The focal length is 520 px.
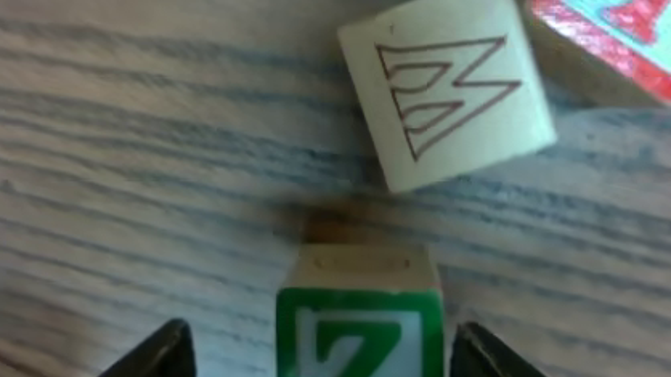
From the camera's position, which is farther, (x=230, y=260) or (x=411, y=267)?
(x=230, y=260)

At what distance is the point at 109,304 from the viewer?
132 millimetres

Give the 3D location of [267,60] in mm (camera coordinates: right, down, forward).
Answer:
(-16, -30, 118)

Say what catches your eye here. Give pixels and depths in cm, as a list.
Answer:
- white block (448,84): 8.6 cm
- green block (358,364): 9.5 cm

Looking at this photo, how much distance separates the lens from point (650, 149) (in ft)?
0.371

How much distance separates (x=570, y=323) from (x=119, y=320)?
109 mm

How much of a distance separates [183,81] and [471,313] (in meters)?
0.086

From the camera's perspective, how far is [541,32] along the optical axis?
8.9 centimetres

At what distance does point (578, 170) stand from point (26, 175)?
5.22 inches

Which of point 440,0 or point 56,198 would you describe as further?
point 56,198

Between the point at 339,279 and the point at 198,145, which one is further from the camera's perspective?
the point at 198,145

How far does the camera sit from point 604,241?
0.384 ft

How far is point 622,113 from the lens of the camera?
11.2 centimetres

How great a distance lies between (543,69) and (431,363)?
64mm

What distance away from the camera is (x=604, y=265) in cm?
11.8

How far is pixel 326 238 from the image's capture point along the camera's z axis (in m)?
0.124

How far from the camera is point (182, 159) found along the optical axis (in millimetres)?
124

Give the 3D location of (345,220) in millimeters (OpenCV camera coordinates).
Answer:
(2, 7, 122)
